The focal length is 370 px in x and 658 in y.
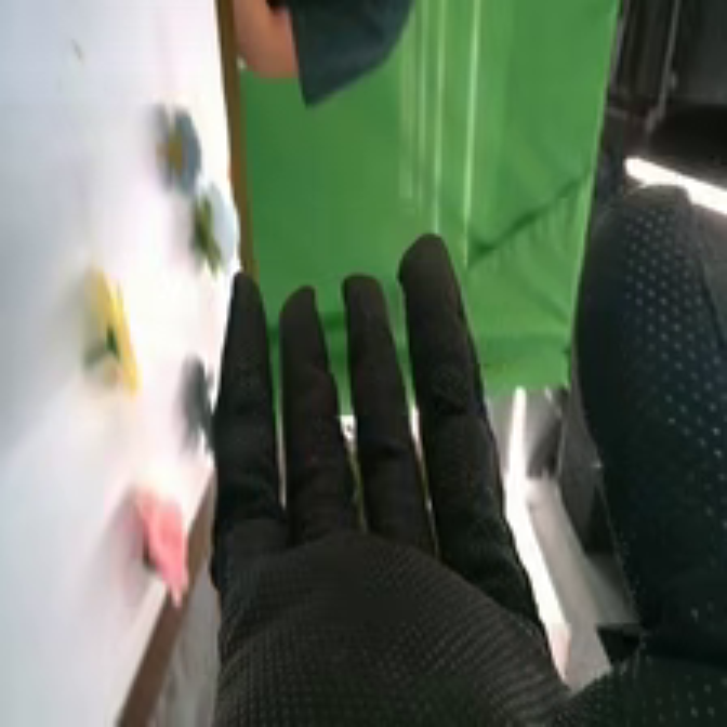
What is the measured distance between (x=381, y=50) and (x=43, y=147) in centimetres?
79.8

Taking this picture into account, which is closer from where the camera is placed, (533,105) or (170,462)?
(170,462)

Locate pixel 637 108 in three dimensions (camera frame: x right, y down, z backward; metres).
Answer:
(1.731, -0.909, -2.323)

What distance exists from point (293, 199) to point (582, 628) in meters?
2.578

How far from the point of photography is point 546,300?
1485 mm

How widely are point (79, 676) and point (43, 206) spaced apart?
0.138 metres

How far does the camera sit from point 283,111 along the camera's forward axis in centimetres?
131.7

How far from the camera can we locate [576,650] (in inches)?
104.37

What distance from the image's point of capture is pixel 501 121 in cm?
133.3

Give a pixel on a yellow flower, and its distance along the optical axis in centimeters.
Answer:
(115,329), 20.4 centimeters

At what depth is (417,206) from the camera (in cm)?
139.1

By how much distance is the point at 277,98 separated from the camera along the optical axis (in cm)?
130.8

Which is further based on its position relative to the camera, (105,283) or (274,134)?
(274,134)

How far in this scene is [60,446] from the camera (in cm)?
18.3

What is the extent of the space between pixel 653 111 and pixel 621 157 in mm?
267

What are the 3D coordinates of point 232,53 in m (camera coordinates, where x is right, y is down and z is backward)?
(-0.152, -0.195, -0.409)

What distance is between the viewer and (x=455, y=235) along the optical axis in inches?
55.79

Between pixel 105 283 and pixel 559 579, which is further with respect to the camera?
pixel 559 579
